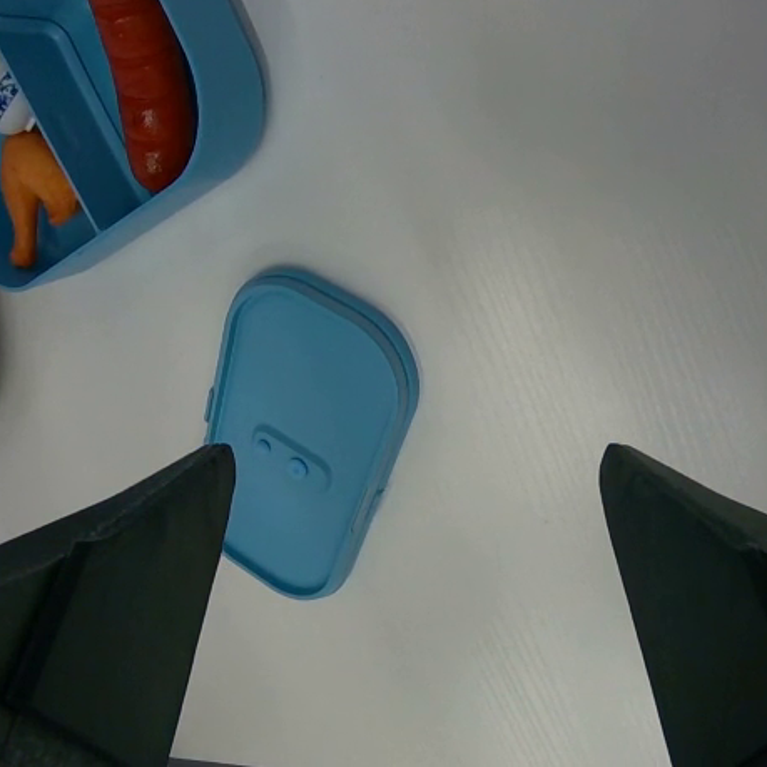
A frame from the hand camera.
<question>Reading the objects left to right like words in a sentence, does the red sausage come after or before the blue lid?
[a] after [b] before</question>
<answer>b</answer>
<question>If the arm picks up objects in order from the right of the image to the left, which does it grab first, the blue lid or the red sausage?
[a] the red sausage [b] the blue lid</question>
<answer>b</answer>
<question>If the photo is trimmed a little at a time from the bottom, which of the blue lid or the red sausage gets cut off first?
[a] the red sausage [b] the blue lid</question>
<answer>b</answer>
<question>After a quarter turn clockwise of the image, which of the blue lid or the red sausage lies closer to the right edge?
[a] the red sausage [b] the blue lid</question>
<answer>a</answer>
